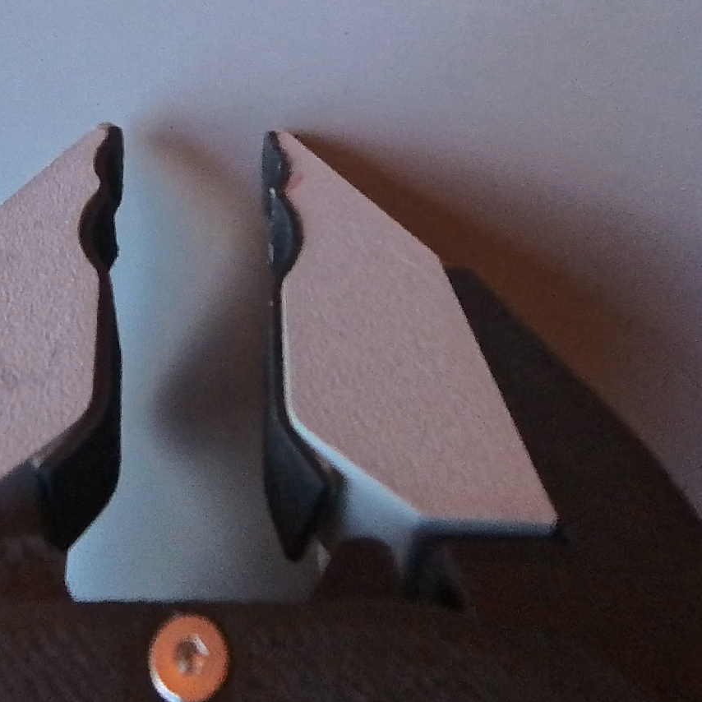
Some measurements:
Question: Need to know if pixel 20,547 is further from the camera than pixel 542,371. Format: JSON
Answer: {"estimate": false}

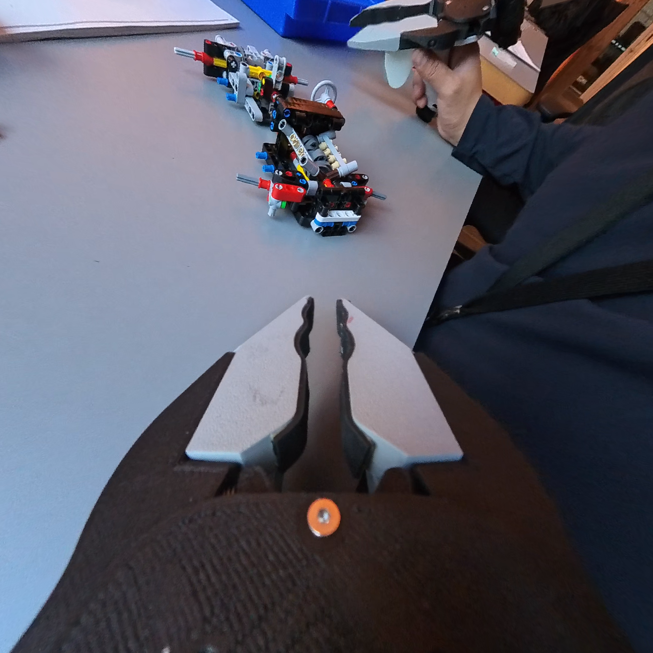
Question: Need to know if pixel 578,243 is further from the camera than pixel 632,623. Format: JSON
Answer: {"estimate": true}

